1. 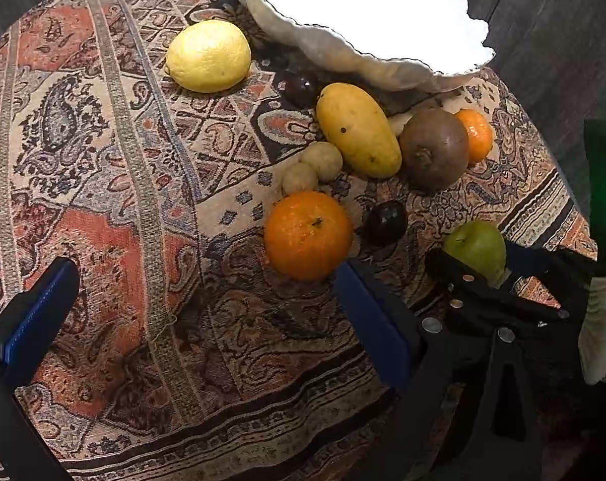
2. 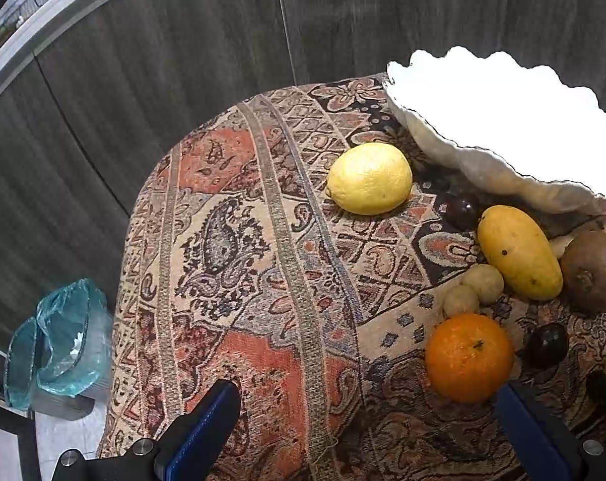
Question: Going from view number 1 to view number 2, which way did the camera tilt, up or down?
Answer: up

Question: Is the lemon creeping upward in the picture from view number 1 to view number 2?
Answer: no

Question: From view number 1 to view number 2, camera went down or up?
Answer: up

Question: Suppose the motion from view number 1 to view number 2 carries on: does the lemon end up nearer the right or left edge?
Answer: right

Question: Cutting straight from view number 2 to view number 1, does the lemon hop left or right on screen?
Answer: left

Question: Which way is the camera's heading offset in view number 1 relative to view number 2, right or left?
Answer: right

